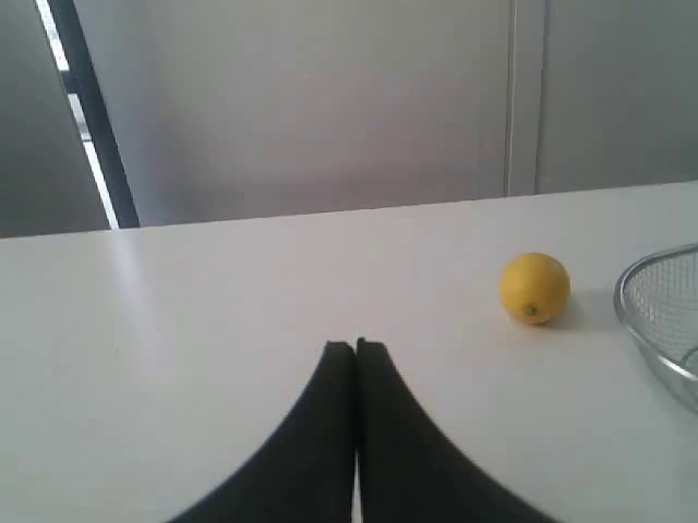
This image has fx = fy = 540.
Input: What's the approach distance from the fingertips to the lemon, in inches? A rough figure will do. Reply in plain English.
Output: Something like 12 inches.
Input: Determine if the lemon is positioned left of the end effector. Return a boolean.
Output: False
